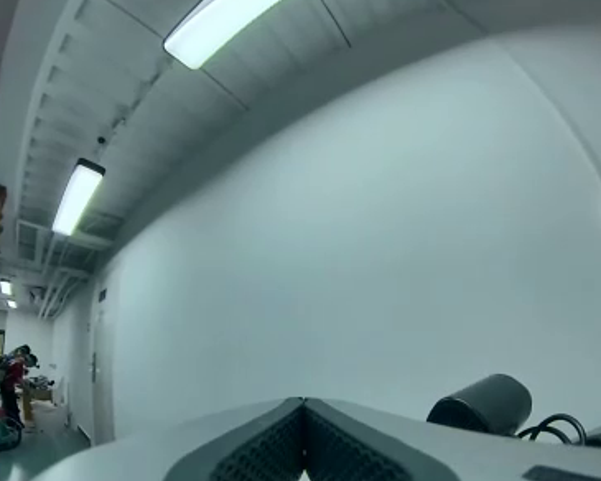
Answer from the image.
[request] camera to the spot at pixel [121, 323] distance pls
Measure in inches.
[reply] 73.5in
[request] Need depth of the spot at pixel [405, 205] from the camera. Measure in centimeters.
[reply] 78.4cm
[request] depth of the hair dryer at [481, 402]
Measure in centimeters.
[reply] 16.0cm
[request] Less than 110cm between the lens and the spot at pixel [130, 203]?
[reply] No
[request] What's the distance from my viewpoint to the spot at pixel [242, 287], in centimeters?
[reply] 108.0cm
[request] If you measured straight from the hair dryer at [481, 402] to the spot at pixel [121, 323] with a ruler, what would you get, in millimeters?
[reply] 2531mm
